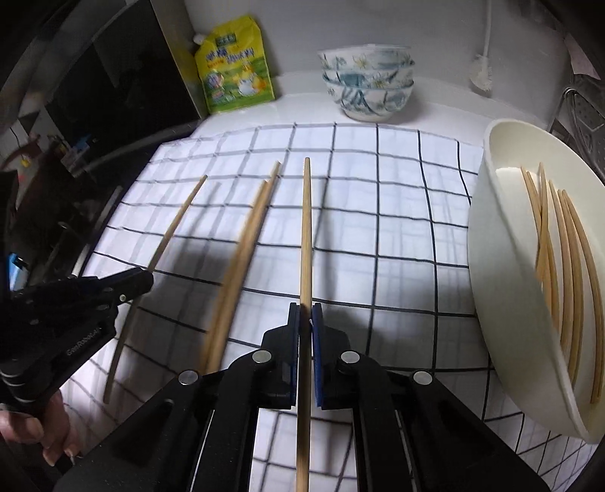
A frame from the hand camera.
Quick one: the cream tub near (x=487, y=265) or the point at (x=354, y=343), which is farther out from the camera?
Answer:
point at (x=354, y=343)
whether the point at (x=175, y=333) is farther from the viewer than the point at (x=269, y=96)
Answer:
No.
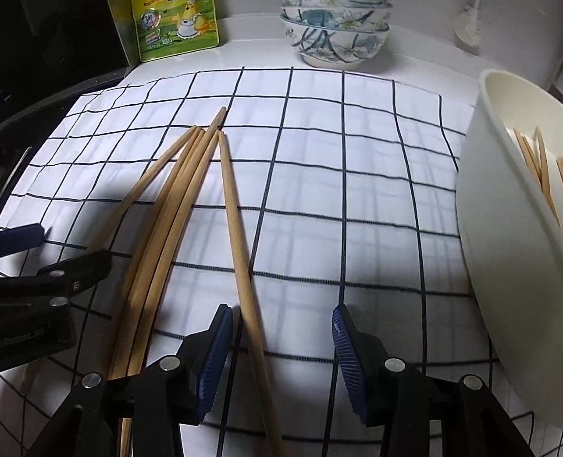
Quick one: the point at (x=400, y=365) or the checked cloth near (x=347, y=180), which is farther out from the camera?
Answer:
checked cloth near (x=347, y=180)
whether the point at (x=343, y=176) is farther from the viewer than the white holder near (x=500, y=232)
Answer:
Yes.
